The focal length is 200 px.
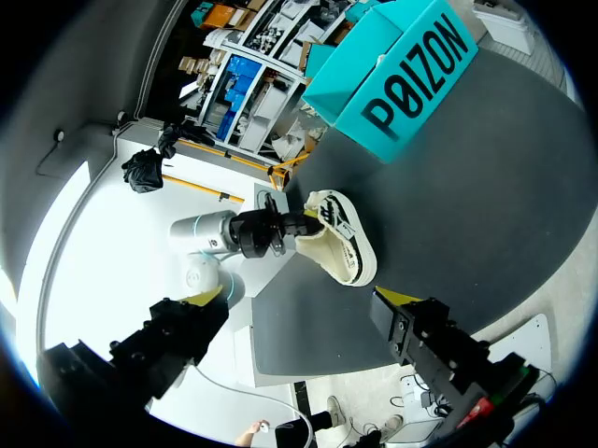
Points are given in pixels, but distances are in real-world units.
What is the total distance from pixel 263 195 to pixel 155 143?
2.110m

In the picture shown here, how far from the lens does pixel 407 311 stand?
0.235ft

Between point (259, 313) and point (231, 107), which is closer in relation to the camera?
point (259, 313)

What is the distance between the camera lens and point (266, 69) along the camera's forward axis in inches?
66.23

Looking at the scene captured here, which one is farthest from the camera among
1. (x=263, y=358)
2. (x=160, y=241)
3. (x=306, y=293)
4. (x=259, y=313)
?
(x=160, y=241)

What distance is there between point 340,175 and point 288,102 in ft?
6.987

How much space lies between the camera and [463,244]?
206 millimetres

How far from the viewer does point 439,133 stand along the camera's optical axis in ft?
0.871

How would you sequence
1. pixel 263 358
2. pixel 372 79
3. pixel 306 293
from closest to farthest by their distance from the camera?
pixel 372 79
pixel 306 293
pixel 263 358

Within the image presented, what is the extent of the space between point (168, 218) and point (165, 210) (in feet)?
0.338

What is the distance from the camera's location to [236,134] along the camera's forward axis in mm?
2254

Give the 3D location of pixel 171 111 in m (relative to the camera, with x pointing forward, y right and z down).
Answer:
(2.196, -2.015, -1.722)

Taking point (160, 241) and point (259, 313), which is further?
point (160, 241)

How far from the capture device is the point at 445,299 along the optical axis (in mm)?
209

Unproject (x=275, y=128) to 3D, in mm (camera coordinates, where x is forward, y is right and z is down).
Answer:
(2418, -350, -1263)

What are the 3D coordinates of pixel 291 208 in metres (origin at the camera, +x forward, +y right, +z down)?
(0.711, -0.033, -0.049)

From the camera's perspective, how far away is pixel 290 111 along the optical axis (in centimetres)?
221.6

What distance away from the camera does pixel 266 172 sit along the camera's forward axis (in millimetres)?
2515

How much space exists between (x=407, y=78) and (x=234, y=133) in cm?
240.7

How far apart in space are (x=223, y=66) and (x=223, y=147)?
1038mm

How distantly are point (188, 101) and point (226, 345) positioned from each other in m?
4.332

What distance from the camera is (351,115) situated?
28.2 centimetres
